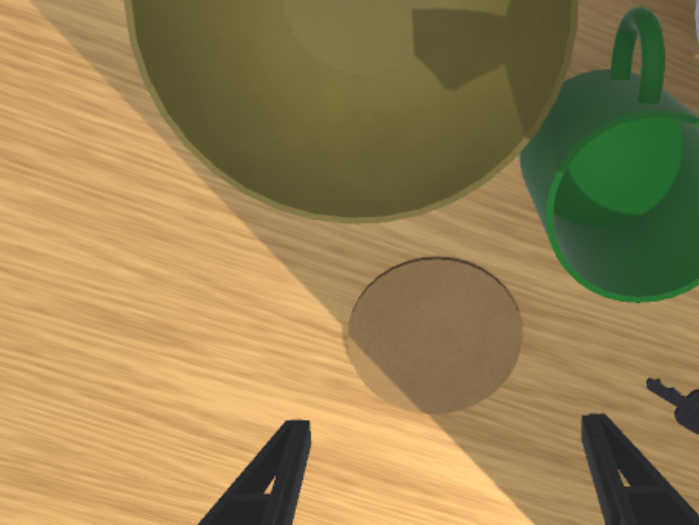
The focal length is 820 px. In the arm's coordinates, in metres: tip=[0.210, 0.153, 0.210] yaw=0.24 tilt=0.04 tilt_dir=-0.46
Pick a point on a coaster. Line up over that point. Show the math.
Coaster: at (434, 334)
Where the gripper would land: (424, 150)
Offset right in the image ≈ 0.004 m
Offset up in the image ≈ -0.115 m
Image right, in the arm's axes = (cos(yaw), sin(yaw)) = (cos(0.24), sin(0.24)) = (0.971, 0.238)
Image up, in the arm's axes = (-sin(yaw), cos(yaw)) = (-0.238, 0.971)
Move = offset right · image right + offset up · image up = 0.004 · (0.971, 0.238) + (-0.115) · (-0.238, 0.971) = (0.031, -0.111) m
Goal = tip + move = (0.210, 0.153) + (0.031, -0.111) = (0.241, 0.042) m
Distance to move = √(0.031² + (-0.111)²) = 0.115 m
Lined up to begin with (within 0.02 m)? 0.115 ≥ 0.02, so no
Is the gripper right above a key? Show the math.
Key: at (692, 407)
Where the gripper would land: (424, 150)
Offset right in the image ≈ 0.151 m
Offset up in the image ≈ -0.169 m
Image right, in the arm's axes = (cos(yaw), sin(yaw)) = (cos(0.24), sin(0.24)) = (0.971, 0.238)
Image up, in the arm's axes = (-sin(yaw), cos(yaw)) = (-0.238, 0.971)
Move = offset right · image right + offset up · image up = 0.151 · (0.971, 0.238) + (-0.169) · (-0.238, 0.971) = (0.187, -0.128) m
Goal = tip + move = (0.210, 0.153) + (0.187, -0.128) = (0.397, 0.025) m
Distance to move = √(0.187² + (-0.128)²) = 0.227 m
Lined up (within 0.02 m)? 0.227 ≥ 0.02, so no
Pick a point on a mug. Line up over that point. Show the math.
Mug: at (635, 177)
Where the gripper would land: (424, 150)
Offset right in the image ≈ 0.110 m
Offset up in the image ≈ -0.027 m
Image right, in the arm's axes = (cos(yaw), sin(yaw)) = (cos(0.24), sin(0.24)) = (0.971, 0.238)
Image up, in the arm's axes = (-sin(yaw), cos(yaw)) = (-0.238, 0.971)
Move = offset right · image right + offset up · image up = 0.110 · (0.971, 0.238) + (-0.027) · (-0.238, 0.971) = (0.113, 0.000) m
Goal = tip + move = (0.210, 0.153) + (0.113, 0.000) = (0.323, 0.153) m
Distance to move = √(0.113² + 0.000²) = 0.113 m
Lined up to begin with (within 0.02 m)? 0.113 ≥ 0.02, so no
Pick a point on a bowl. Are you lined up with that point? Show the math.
Bowl: at (351, 2)
Where the gripper would land: (424, 150)
Offset right in the image ≈ -0.033 m
Offset up in the image ≈ 0.067 m
Image right, in the arm's axes = (cos(yaw), sin(yaw)) = (cos(0.24), sin(0.24)) = (0.971, 0.238)
Image up, in the arm's axes = (-sin(yaw), cos(yaw)) = (-0.238, 0.971)
Move = offset right · image right + offset up · image up = -0.033 · (0.971, 0.238) + 0.067 · (-0.238, 0.971) = (-0.048, 0.057) m
Goal = tip + move = (0.210, 0.153) + (-0.048, 0.057) = (0.162, 0.210) m
Distance to move = √((-0.048)² + 0.057²) = 0.075 m
Lined up (within 0.02 m)? 0.075 ≥ 0.02, so no
